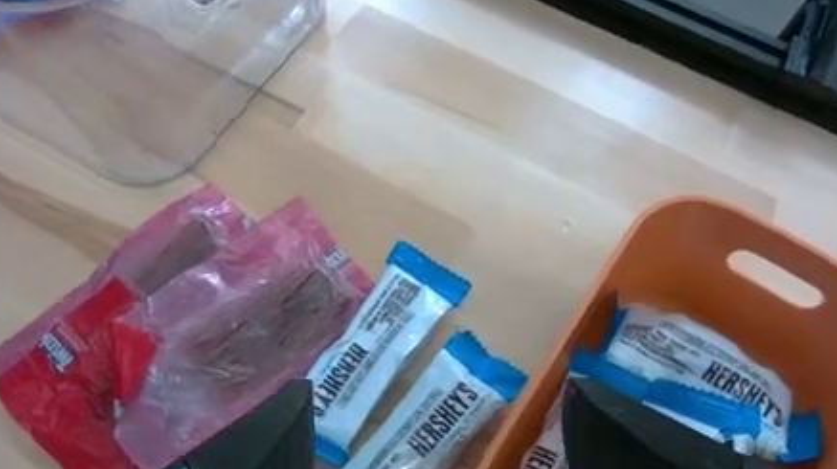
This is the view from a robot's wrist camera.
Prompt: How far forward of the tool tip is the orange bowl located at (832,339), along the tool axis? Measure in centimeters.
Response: 10.0

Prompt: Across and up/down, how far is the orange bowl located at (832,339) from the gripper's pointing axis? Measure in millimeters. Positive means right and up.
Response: (139, -30)

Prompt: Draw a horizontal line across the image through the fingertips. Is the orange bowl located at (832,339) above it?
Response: yes

